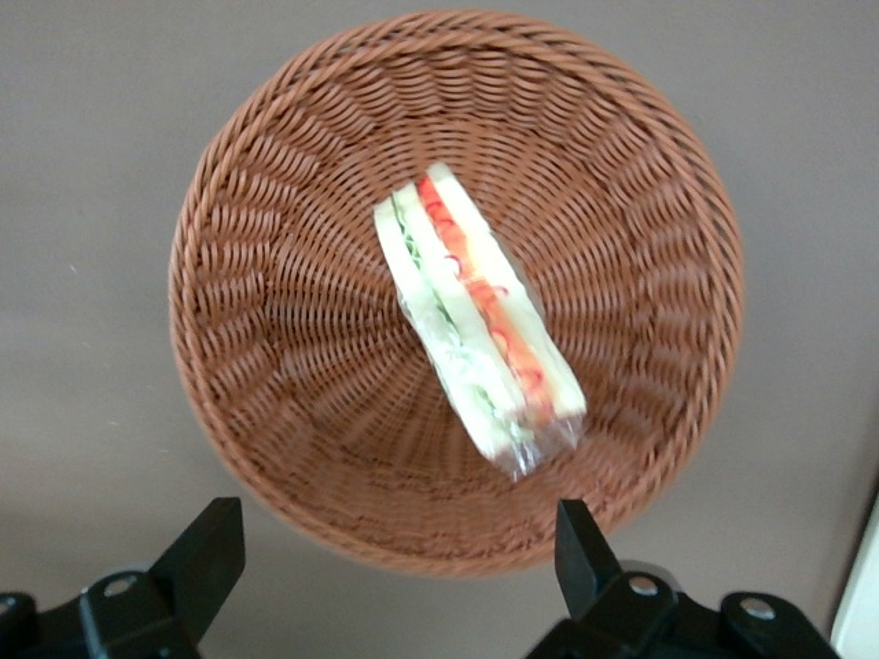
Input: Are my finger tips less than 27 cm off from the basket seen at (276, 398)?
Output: Yes
